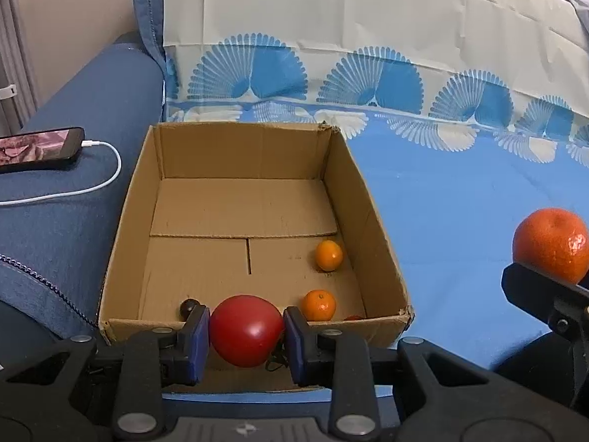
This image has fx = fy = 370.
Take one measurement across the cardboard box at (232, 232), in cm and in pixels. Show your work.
True size: about 29.0 cm
Opposite edges: (117, 231), (386, 235)
Size in the image = sqrt((386 - 117)^2 + (235 - 231)^2) = 269 px
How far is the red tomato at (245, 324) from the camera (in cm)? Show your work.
True size: about 2.8 cm
Opposite edges: (226, 360), (260, 298)
Size in the image = sqrt((260 - 226)^2 + (360 - 298)^2) = 71 px
Distance from the camera = focal length * true size / size in the image = 370 * 2.8 / 71 = 14.6 cm
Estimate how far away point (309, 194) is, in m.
0.585
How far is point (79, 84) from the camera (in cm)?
60.0
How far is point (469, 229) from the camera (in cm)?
57.1
